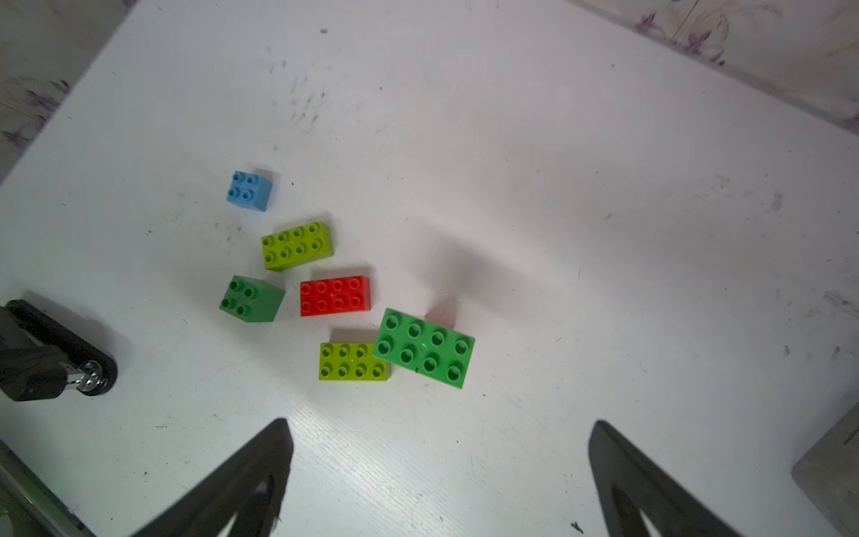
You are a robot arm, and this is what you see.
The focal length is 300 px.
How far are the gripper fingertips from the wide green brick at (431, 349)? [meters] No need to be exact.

approximately 0.11 metres

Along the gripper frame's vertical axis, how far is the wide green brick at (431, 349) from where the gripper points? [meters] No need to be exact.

down by 0.05 metres

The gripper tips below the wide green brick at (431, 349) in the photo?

yes

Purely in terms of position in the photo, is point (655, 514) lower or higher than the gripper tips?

lower

